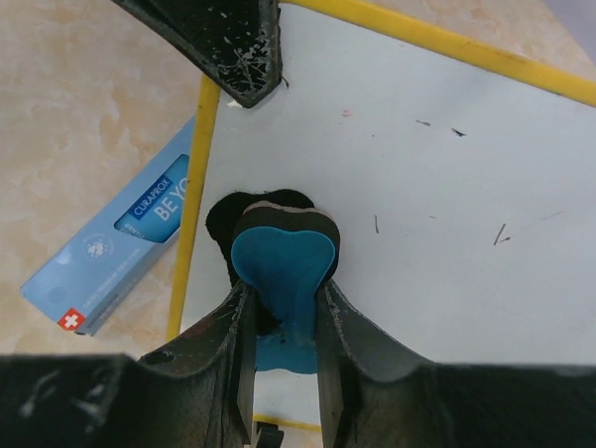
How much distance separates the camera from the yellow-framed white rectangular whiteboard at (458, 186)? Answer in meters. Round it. 0.14 meters
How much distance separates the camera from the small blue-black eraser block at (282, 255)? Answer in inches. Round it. 5 inches
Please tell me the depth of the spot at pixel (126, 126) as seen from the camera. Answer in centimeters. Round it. 27 centimeters
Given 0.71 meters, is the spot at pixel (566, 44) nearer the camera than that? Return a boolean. True
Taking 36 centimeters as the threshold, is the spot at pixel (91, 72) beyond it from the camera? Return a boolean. False
